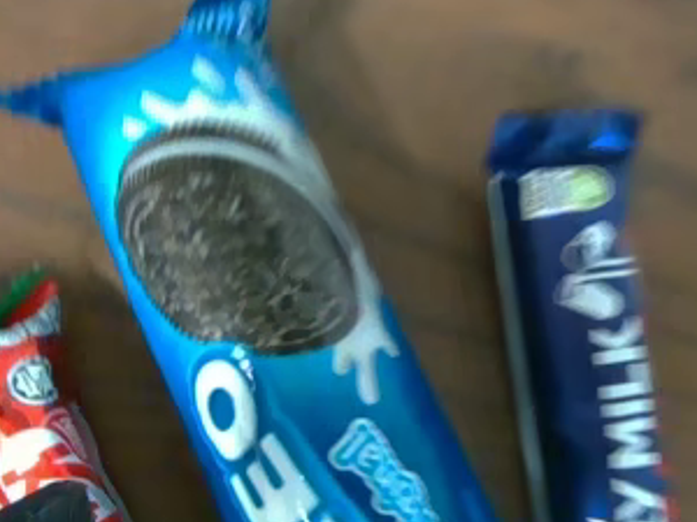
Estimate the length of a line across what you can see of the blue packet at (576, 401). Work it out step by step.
True size ~ 3.0 cm
Edges: (521, 409), (653, 392)
Apparent size = sqrt((653 - 521)**2 + (409 - 392)**2) = 133 px
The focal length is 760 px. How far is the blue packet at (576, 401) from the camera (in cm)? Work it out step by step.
Distance from the camera = focal length * true size / apparent size = 760 * 3.0 / 133 = 17.1 cm
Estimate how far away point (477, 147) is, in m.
0.191
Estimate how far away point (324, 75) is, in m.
0.185
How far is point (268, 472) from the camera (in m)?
0.131
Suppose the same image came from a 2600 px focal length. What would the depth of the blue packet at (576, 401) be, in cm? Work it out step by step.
Distance from the camera = focal length * true size / apparent size = 2600 * 3.0 / 133 = 58.6 cm
